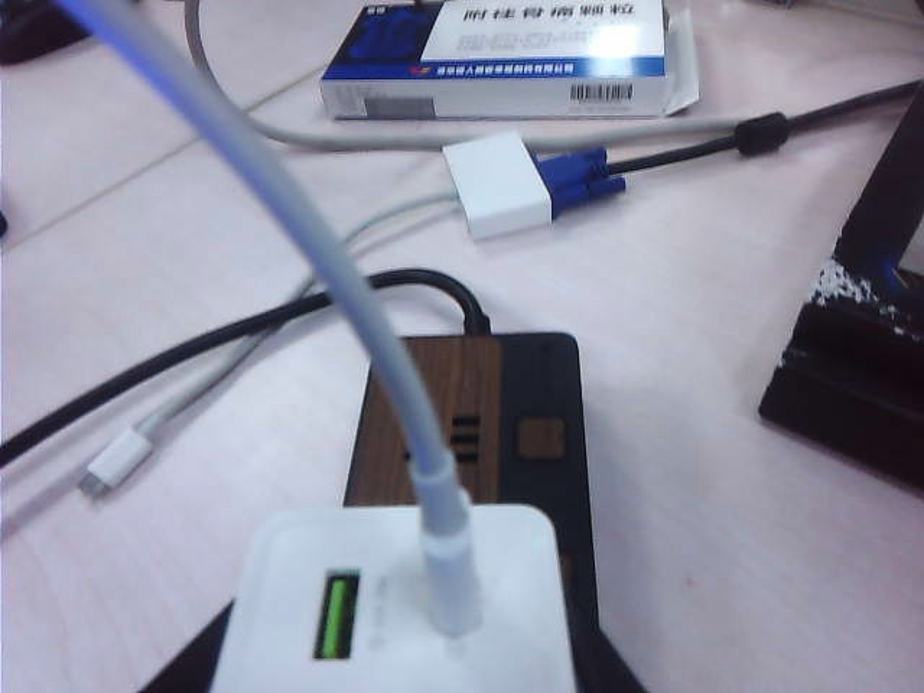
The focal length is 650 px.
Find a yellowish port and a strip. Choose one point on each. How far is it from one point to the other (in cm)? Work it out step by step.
Yellowish port: pixel (335, 617), depth ≈ 8.5 cm
Strip: pixel (482, 433), depth ≈ 20.2 cm
Gap in the image plane ≈ 2.3 cm
Depth gap = 20.2 - 8.5 = 11.7 cm
Distance = sqrt(gap in the image plane^2 + depth gap^2) = sqrt(2.3^2 + 11.7^2) = 11.9 cm
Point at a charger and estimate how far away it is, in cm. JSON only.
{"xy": [397, 605], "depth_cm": 8.6}
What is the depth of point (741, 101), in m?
0.359
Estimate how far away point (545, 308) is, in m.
0.276
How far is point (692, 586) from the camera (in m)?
0.198
